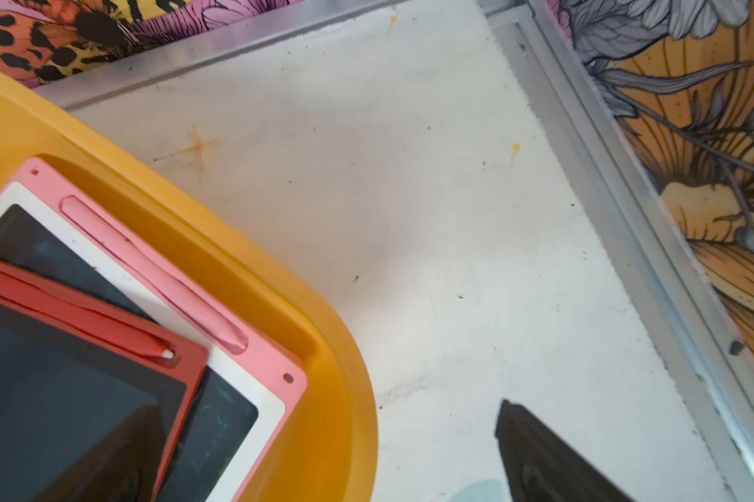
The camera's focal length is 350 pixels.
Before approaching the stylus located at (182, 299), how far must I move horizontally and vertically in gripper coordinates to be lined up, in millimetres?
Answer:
76 mm left, then 23 mm down
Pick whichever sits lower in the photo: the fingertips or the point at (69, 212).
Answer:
the fingertips
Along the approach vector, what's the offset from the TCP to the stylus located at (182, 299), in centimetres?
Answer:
7.8 cm
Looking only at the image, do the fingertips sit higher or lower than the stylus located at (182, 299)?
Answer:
lower
